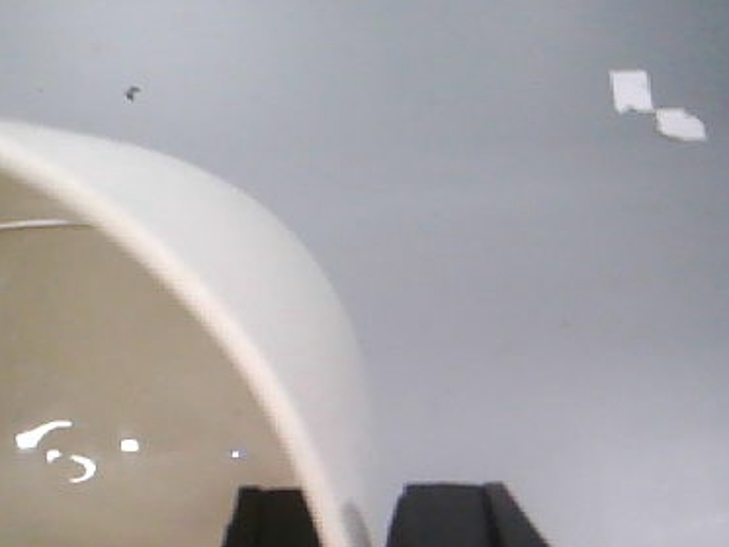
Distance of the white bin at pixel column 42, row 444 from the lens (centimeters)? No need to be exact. 17 centimeters.
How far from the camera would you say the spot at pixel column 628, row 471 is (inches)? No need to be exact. 45 inches.
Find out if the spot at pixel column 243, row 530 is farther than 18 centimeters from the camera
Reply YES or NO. NO.
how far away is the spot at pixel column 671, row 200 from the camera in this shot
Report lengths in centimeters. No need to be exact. 117 centimeters.
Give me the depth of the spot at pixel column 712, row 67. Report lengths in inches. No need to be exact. 44 inches.
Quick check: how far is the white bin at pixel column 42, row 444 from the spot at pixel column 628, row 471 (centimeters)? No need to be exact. 106 centimeters.
